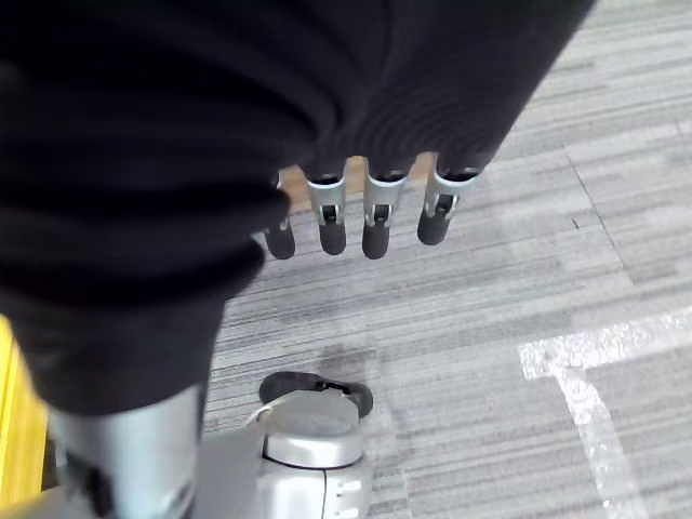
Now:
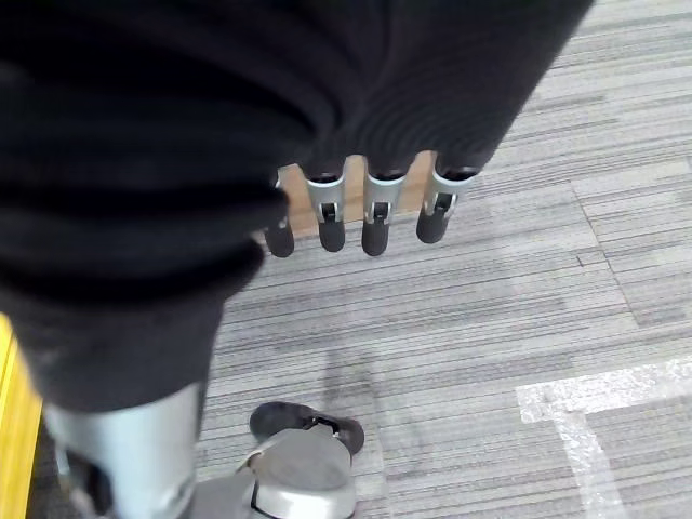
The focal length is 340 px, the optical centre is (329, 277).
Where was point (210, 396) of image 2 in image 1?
[218, 369]
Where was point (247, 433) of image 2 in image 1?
[256, 401]
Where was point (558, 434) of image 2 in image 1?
[560, 388]
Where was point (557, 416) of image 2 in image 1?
[558, 372]
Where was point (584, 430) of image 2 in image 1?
[584, 384]
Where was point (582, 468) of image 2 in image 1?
[583, 420]
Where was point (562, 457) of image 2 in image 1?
[565, 410]
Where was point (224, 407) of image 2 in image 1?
[233, 377]
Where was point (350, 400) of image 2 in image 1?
[358, 366]
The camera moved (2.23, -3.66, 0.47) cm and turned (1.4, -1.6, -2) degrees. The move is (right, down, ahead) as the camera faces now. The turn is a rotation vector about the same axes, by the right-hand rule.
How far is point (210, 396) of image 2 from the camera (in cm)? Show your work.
In image 1: (218, 369)
Lens distortion: small
Without the rotation = (218, 369) rotated by (-1.4, 1.6, 2) degrees = (224, 373)
Disparity in y = 373 - 396 = -23 px
Pixels from centre = 373 - 277 = 96 px
Depth = (focal length · move down - pixels from centre · move ahead) / disparity = (340 · (-3.66) - 96 · 0.47) / (-23) = (-1244.4 - 45.12) / (-23) = -1289.52 / (-23) = 56.1 cm
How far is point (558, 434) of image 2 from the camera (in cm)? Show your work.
In image 1: (560, 388)
Lens distortion: small
Without the rotation = (560, 388) rotated by (-1.4, 1.6, 2) degrees = (572, 408)
Disparity in y = 408 - 434 = -26 px
Pixels from centre = 408 - 277 = 131 px
Depth = (focal length · move down - pixels from centre · move ahead) / disparity = (340 · (-3.66) - 131 · 0.47) / (-26) = (-1244.4 - 61.57) / (-26) = -1305.97 / (-26) = 50.2 cm
